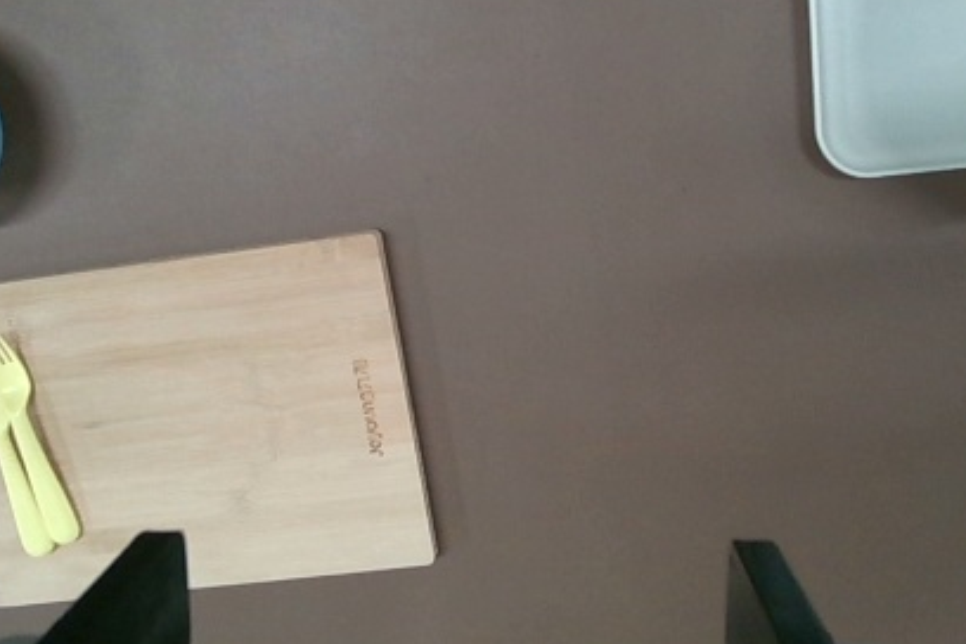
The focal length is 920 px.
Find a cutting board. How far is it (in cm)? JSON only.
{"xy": [192, 408], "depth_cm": 62.8}
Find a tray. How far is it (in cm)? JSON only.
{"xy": [936, 69], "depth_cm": 57.4}
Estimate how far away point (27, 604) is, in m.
0.671
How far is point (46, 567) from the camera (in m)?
0.658
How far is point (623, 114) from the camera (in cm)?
59.1
